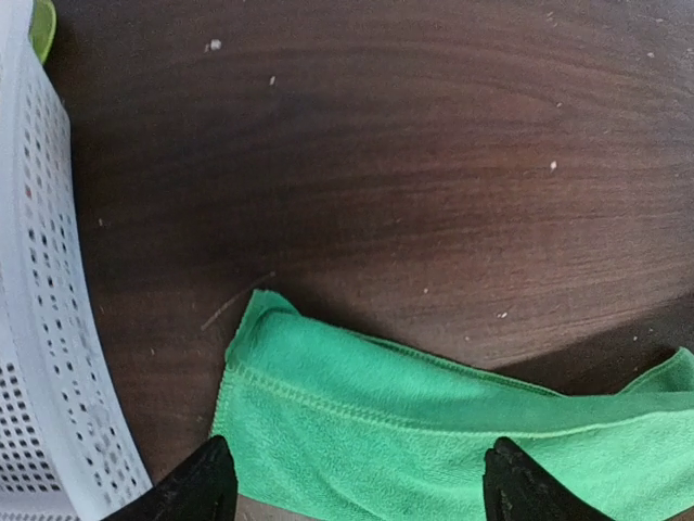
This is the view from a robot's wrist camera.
Query: Give the depth of the green towel at (434, 434) relative to the camera.
Result: 184 mm
Query: how far is the green towel at (434, 434) off the gripper centerline, left or right?
Result: right: 41 mm
